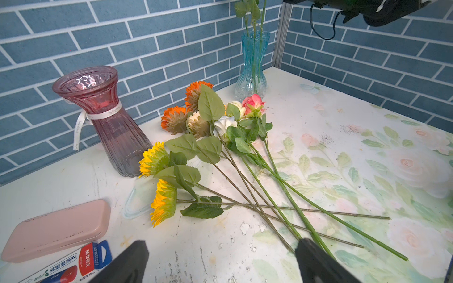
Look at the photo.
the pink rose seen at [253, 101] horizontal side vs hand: Right.
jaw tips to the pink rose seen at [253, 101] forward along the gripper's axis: 43.2 centimetres.
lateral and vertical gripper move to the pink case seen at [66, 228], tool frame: 28.9 centimetres left, then 16.4 centimetres down.
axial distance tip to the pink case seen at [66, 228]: 14.1 centimetres.
